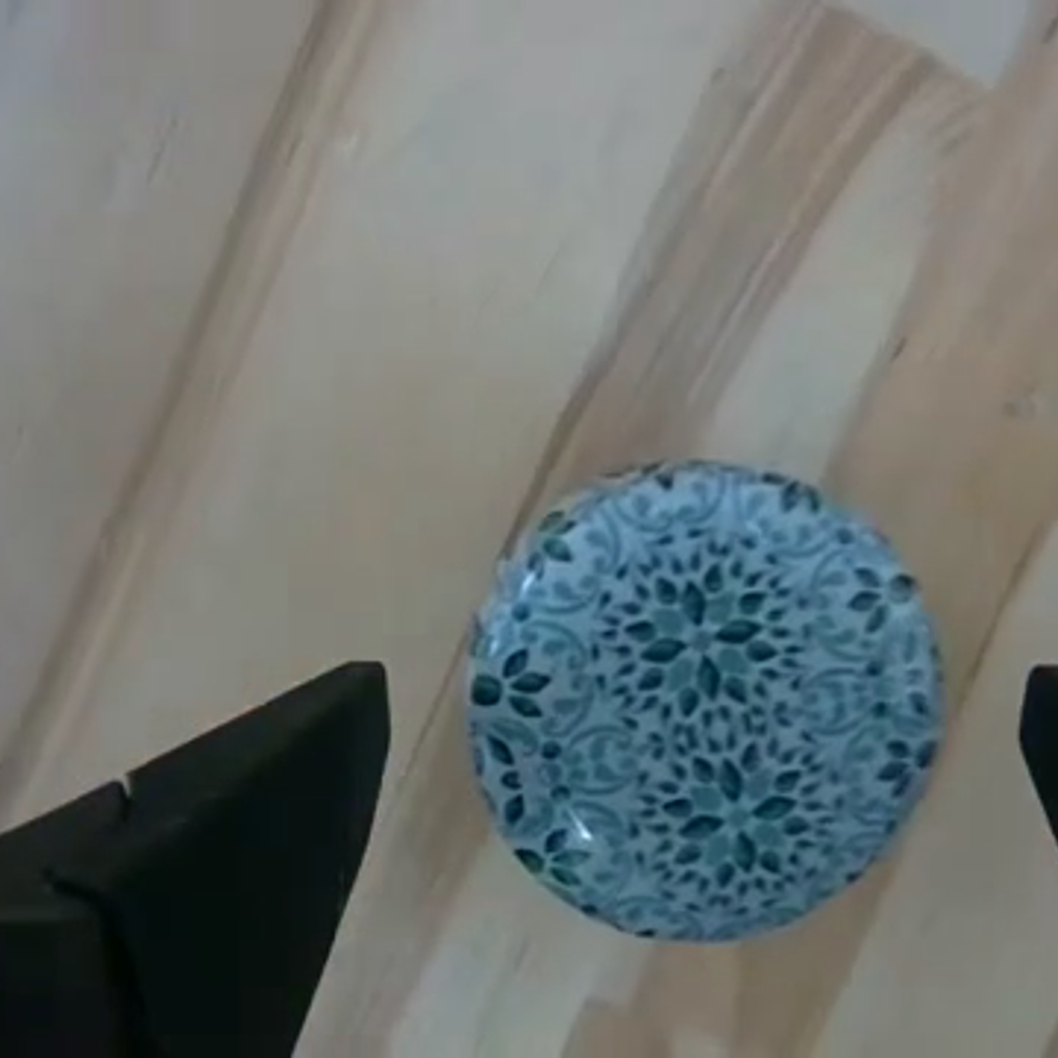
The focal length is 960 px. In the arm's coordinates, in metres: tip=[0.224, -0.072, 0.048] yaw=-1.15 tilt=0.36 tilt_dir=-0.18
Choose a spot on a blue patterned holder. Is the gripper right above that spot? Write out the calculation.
Blue patterned holder: pixel (706, 703)
Spot straight below the gripper: (653, 660)
Gap right in the picture ~ 0.008 m
Gap up in the picture ~ -0.007 m
Picture right, in the arm's axes = (cos(yaw), sin(yaw)) = (cos(-1.15), sin(-1.15)) = (0.408, -0.913)
Picture up, in the arm's axes = (-sin(yaw), cos(yaw)) = (0.913, 0.408)
Move = gap right * picture right + gap up * picture up = 0.008 * (0.408, -0.913) + (-0.007) * (0.913, 0.408) = (-0.003, -0.010) m
Target = tip + move = (0.224, -0.072) + (-0.003, -0.010) = (0.221, -0.082) m
Length of the move = sqrt((-0.003)**2 + (-0.010)**2) = 0.010 m
Lined up (within 0.02 m)? 0.010 < 0.02, so yes
